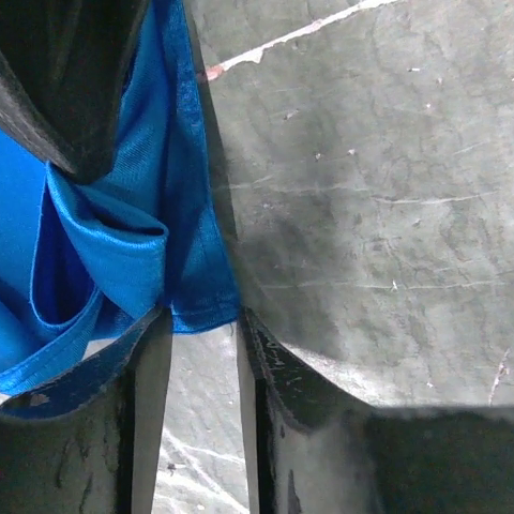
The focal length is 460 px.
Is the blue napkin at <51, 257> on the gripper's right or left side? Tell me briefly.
Left, as far as I can tell.
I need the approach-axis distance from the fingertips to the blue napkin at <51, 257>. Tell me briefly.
Close to 17mm.
